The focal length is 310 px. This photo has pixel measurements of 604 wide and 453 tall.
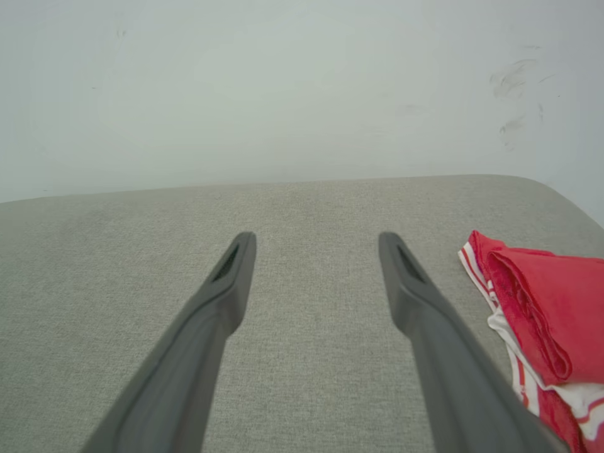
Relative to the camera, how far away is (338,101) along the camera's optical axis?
0.621 meters

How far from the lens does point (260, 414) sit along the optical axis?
22.0 centimetres

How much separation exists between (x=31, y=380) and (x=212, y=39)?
58.9 cm

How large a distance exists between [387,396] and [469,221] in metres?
0.249

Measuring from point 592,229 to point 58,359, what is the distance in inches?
23.26

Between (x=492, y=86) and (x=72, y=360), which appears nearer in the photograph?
(x=72, y=360)

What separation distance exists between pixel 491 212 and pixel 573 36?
432 mm

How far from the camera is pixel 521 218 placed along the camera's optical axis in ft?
1.225

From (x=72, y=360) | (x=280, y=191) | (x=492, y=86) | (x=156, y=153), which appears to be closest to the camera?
(x=72, y=360)

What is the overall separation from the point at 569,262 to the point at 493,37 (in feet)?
1.580

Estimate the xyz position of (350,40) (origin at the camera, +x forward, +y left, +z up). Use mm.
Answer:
(560, -91, 347)

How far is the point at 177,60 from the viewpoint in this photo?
60.7 cm

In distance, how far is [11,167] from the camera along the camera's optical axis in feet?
2.599

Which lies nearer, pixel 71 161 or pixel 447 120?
pixel 447 120

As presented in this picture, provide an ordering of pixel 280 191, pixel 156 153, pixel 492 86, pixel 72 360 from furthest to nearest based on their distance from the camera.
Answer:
pixel 156 153 → pixel 492 86 → pixel 280 191 → pixel 72 360

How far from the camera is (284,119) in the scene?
0.650 m

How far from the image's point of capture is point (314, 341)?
0.257 meters

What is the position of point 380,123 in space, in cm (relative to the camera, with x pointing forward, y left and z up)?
(63.5, -16.5, 21.8)

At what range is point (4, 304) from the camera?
1.077 feet

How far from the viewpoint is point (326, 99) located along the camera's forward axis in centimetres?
62.2

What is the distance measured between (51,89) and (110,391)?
0.722 meters

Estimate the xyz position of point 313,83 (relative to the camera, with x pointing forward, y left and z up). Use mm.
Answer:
(607, -22, 285)
